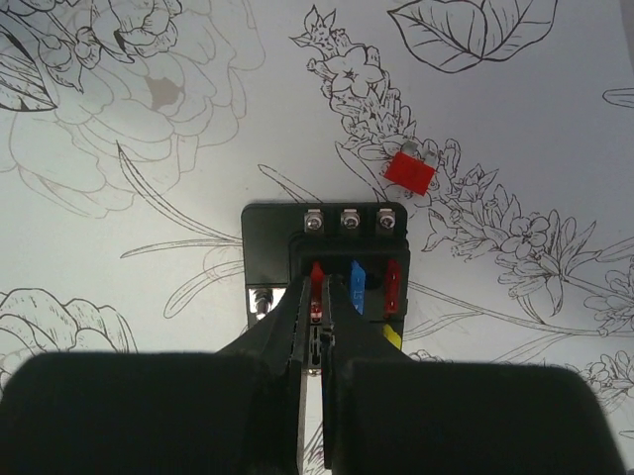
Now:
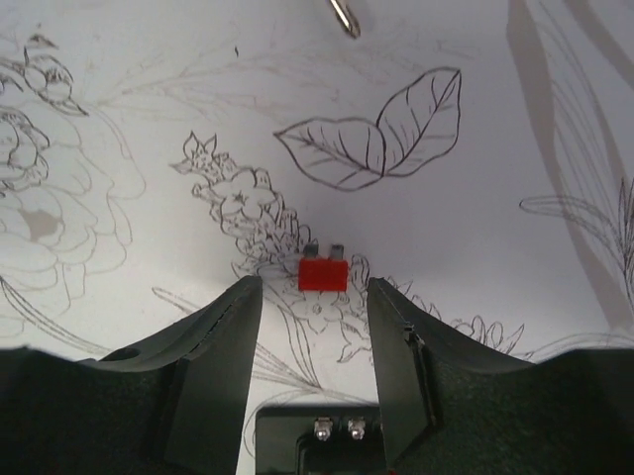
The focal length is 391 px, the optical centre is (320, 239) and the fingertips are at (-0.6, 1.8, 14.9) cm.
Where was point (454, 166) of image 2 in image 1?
[546, 53]
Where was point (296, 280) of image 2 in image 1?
[392, 164]
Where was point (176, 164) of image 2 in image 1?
[296, 37]
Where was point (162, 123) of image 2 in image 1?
out of view
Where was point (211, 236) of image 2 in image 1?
[320, 112]
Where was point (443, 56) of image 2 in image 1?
out of view
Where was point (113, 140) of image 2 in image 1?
[240, 9]
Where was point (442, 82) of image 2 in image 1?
out of view
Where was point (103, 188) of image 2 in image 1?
[225, 58]
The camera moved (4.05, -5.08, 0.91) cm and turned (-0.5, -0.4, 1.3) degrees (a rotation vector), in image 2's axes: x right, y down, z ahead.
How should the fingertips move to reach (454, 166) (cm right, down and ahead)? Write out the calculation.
Same point in image 1: (546, 53)
Lens distortion: small
Corrected for the turn = (546, 53) rotated by (0.5, 0.4, -1.3) degrees = (546, 43)
Shift in y = 43 - 166 = -123 px
Pixels from centre = 43 - 239 = -196 px
Depth = (focal length * move down - pixels from centre * move ahead) / shift = (391 * (-5.08) - (-196) * 0.91) / (-123) = (-1986.28 - (-178.36)) / (-123) = -1807.92 / (-123) = 14.7 cm
Right of the camera = (x - centre x) * depth / focal length = (454 - 320) * 14.7 / 391 = 5.0 cm
Down from the camera = (y - centre y) * depth / focal length = (166 - 239) * 14.7 / 391 = -2.7 cm
Offset = (right, down, depth) - fingertips = (5.0, -2.7, 14.7) - (-0.6, 1.8, 14.9) = (5.6, -4.5, -0.2) cm
Is that point where the fingertips would close? no
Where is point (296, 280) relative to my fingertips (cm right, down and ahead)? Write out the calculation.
Same point in image 1: (392, 164)
Lens distortion: small
Corrected for the turn = (392, 164) rotated by (0.5, 0.4, -1.3) degrees = (393, 159)
Shift in y = 159 - 280 = -121 px
Pixels from centre = 159 - 239 = -80 px
Depth = (focal length * move down - pixels from centre * move ahead) / shift = (391 * (-5.08) - (-80) * 0.91) / (-121) = (-1986.28 - (-72.8)) / (-121) = -1913.48 / (-121) = 15.8 cm
Right of the camera = (x - centre x) * depth / focal length = (296 - 320) * 15.8 / 391 = -1.0 cm
Down from the camera = (y - centre y) * depth / focal length = (280 - 239) * 15.8 / 391 = 1.7 cm
Offset = (right, down, depth) - fingertips = (-1.0, 1.7, 15.8) - (-0.6, 1.8, 14.9) = (-0.4, -0.1, 0.9) cm
Is that point where the fingertips would close? maybe
